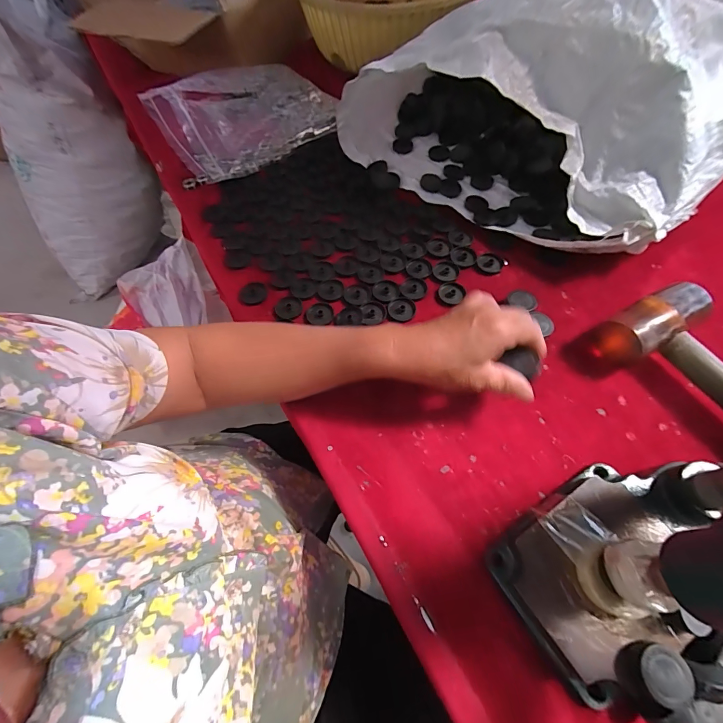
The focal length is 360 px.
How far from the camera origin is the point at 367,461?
1.145ft

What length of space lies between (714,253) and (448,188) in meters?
0.340

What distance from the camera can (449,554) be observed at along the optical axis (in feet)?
1.009

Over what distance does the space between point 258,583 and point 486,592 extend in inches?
7.37

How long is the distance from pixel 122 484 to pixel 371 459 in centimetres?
20.3

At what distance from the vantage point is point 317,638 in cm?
39.9

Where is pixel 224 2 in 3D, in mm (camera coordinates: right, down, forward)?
(-241, -632, 629)

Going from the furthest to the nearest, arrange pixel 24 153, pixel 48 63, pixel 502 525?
pixel 24 153, pixel 48 63, pixel 502 525

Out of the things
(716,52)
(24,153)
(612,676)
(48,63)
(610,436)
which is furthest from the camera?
(24,153)

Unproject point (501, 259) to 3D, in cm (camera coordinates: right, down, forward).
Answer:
(17.9, -13.0, 45.6)

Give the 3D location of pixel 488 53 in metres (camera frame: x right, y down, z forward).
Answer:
(0.134, -0.326, 0.378)

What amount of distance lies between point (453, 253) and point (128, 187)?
3.871 ft

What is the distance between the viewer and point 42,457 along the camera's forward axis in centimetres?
20.0

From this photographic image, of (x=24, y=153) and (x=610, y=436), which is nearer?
(x=610, y=436)

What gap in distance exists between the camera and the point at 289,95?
61.3cm

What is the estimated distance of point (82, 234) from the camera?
1202mm

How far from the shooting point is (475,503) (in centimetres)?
32.7

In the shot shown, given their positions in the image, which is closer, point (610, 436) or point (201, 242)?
point (610, 436)

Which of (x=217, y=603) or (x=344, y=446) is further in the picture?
(x=344, y=446)

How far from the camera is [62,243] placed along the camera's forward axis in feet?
3.965

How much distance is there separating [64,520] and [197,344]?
161 millimetres

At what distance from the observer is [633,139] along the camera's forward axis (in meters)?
0.397

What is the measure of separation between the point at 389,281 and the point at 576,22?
32.3 centimetres
